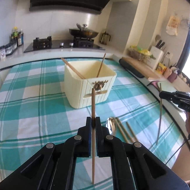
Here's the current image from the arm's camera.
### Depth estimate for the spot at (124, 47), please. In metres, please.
0.912 metres, roughly.

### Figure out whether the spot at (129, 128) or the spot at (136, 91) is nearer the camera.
Should be the spot at (129, 128).

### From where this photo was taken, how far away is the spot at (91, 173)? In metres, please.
0.169 metres from the camera.

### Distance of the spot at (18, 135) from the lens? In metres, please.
Maybe 0.180 metres.

